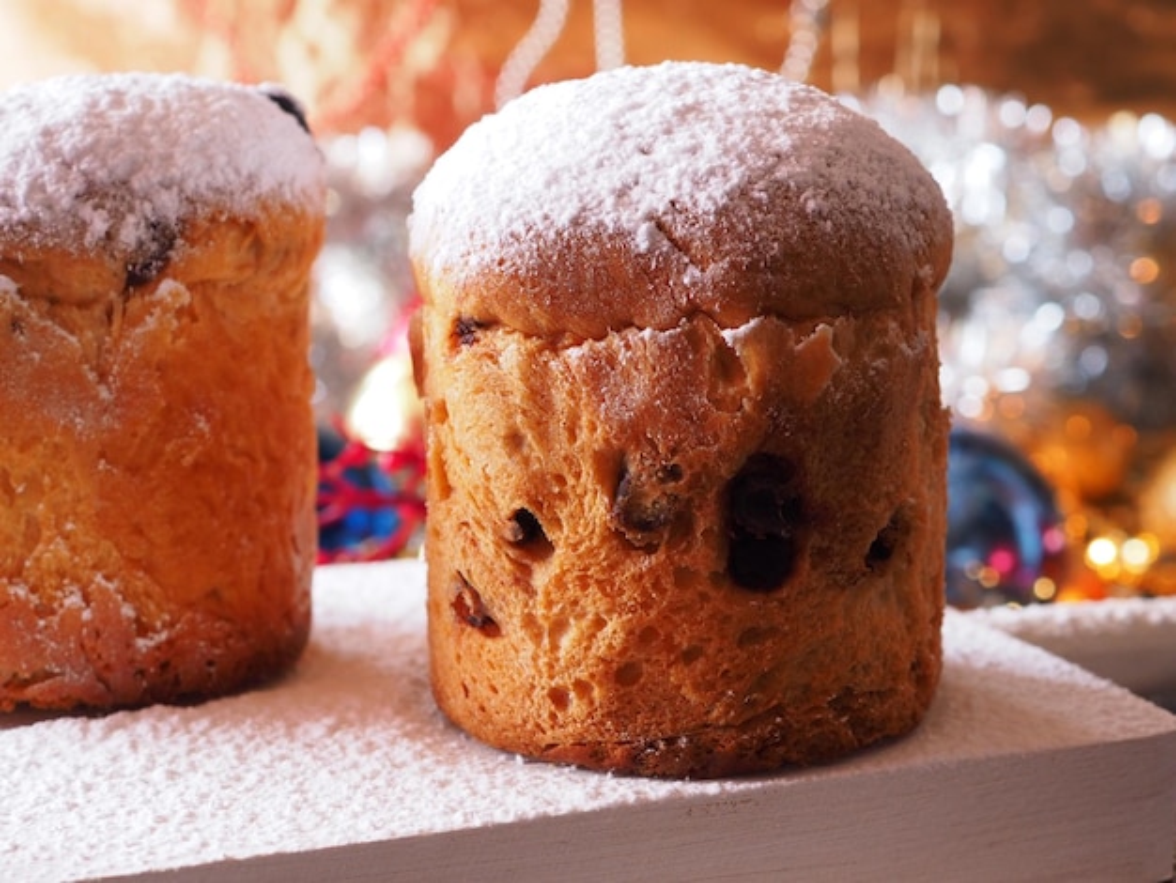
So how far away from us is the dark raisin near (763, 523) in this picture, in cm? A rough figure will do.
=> I'd say 27 cm.
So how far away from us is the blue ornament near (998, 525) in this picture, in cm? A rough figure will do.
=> I'd say 50 cm.
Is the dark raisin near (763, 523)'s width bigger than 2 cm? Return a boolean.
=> False
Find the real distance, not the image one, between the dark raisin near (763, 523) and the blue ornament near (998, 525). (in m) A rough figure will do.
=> They're about 0.24 m apart.
